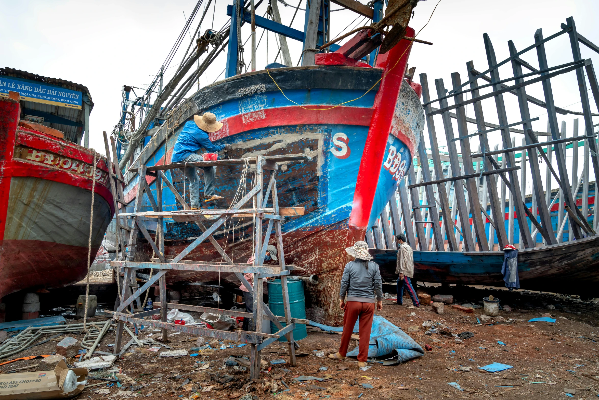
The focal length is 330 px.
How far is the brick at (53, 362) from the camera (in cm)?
336.5
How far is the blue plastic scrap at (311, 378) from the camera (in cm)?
331.2
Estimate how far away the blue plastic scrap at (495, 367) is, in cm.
376.4
